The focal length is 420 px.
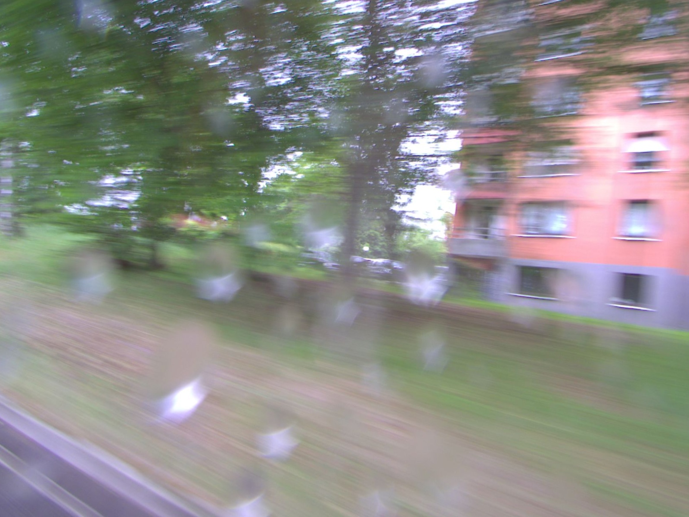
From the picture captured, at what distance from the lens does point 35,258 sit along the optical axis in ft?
34.6

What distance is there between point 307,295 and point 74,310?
3938mm

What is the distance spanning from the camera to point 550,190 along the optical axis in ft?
27.4

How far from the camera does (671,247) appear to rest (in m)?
16.2

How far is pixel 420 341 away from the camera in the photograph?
5.40 m

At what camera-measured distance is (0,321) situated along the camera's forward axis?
5.68m

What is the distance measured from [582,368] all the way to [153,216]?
5903mm

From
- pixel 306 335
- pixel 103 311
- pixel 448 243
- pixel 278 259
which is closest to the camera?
pixel 278 259

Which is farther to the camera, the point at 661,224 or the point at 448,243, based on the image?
the point at 448,243

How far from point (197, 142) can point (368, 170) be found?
312cm

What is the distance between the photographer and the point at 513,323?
7.12 m

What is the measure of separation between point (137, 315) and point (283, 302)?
2443mm

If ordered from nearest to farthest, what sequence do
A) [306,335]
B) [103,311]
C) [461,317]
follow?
[306,335] → [103,311] → [461,317]

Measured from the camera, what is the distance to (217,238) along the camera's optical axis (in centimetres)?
2076

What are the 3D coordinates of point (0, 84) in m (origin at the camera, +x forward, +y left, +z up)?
(4.63, 3.69, 1.80)

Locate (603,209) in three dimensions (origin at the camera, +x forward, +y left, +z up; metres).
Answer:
(17.76, -10.83, 1.96)

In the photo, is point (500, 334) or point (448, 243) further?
point (448, 243)

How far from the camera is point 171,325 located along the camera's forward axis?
5.45m

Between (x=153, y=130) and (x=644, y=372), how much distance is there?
6511mm

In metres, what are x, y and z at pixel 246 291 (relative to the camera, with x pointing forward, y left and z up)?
(8.44, 1.96, -0.63)

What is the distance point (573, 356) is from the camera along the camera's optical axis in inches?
204

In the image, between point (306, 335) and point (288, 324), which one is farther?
point (288, 324)

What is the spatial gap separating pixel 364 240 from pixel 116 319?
3.90 meters
